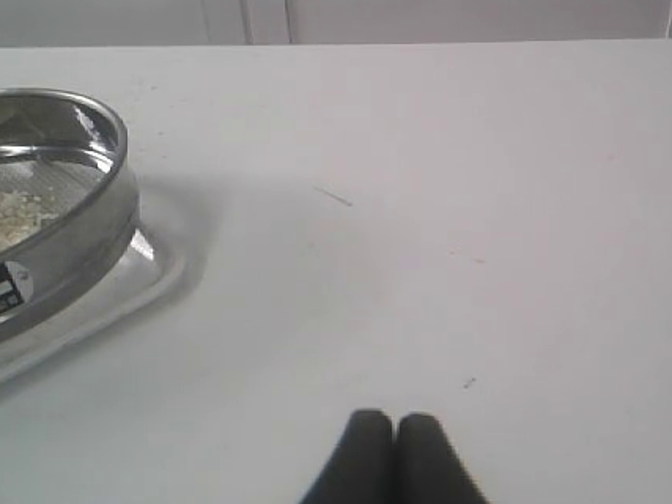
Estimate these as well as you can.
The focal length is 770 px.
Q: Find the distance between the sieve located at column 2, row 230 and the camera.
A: 48.1 centimetres
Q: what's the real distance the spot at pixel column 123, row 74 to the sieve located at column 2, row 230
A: 25.8 centimetres
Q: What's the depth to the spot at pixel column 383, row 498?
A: 9.1 centimetres
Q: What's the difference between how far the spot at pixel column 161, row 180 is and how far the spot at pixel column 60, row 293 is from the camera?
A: 12.0 centimetres
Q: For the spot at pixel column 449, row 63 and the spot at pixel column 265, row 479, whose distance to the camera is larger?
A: the spot at pixel column 449, row 63
